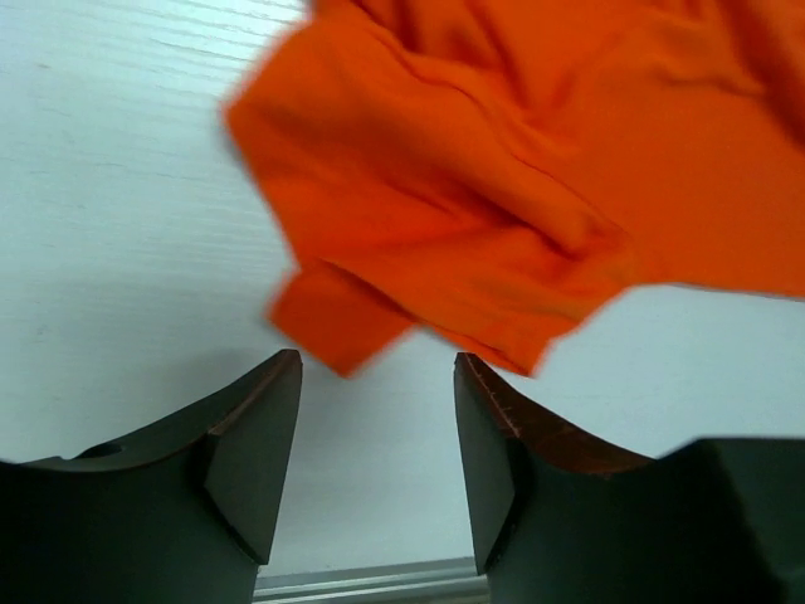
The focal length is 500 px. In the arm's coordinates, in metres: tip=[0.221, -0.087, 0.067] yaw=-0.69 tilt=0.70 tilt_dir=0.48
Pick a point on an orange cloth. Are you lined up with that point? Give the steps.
Orange cloth: at (482, 166)
Where the gripper would land if lowered vertically: (340, 318)
Error right in the picture ≈ 0.054 m
Error up in the picture ≈ 0.059 m
Picture right, in the arm's axes = (cos(yaw), sin(yaw)) = (cos(-0.69), sin(-0.69)) = (0.771, -0.637)
Picture up, in the arm's axes = (-sin(yaw), cos(yaw)) = (0.637, 0.771)
Move = error right × picture right + error up × picture up = 0.054 × (0.771, -0.637) + 0.059 × (0.637, 0.771) = (0.079, 0.011) m
New position = tip + move = (0.221, -0.087) + (0.079, 0.011) = (0.300, -0.076) m
Length of the move = √(0.079² + 0.011²) = 0.080 m
Lined up (within 0.02 m)? 0.080 ≥ 0.02, so no
